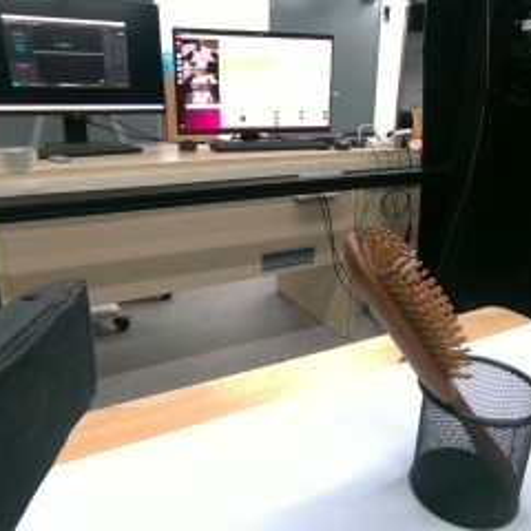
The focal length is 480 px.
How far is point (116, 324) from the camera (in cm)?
199.0
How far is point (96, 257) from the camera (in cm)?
141.5
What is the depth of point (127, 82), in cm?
166.4
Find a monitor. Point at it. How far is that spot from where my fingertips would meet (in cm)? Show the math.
Where the fingertips would meet: at (314, 296), depth ≈ 11.4 cm
Monitor: at (251, 74), depth ≈ 176.7 cm
Forward = object depth - fingertip depth = 176.7 - 11.4 = 165.3 cm
Right of the fingertips ≈ -9.3 cm
Down from the fingertips ≈ -71.2 cm
Distance = √(forward² + right² + down²) = √(165.3² + (-9.3)² + (-71.2)²) = 180.2 cm
